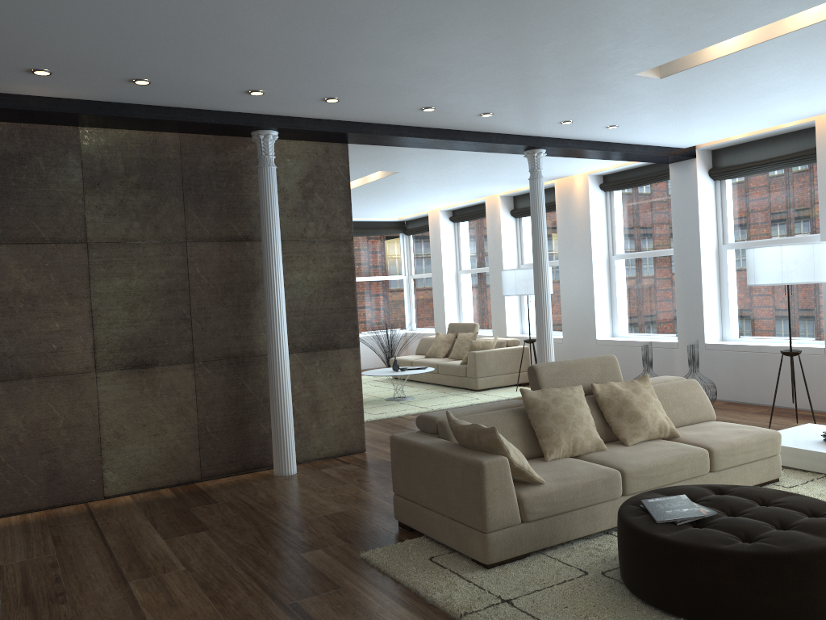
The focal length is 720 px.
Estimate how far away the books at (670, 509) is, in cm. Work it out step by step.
Edge pixels: (652, 517), (708, 509)
True span: about 27.0 cm
Span in pixels = sqrt((708 - 652)^2 + (517 - 509)^2) = 57 px
Depth = focal length * true span / span in pixels = 720 * 27.0 / 57 = 341.1 cm
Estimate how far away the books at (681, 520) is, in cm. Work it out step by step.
Edge pixels: (643, 508), (712, 509)
True span: about 32.9 cm
Span in pixels = sqrt((712 - 643)^2 + (509 - 508)^2) = 69 px
Depth = focal length * true span / span in pixels = 720 * 32.9 / 69 = 343.3 cm
